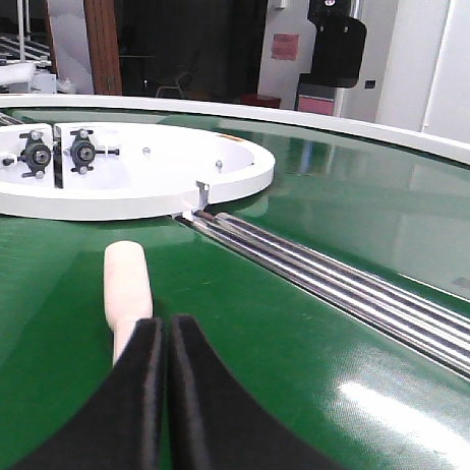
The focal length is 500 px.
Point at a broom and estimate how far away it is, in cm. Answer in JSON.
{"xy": [126, 285], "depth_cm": 41.3}
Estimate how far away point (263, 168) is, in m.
0.870
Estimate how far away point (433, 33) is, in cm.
333.1
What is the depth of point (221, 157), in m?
1.126
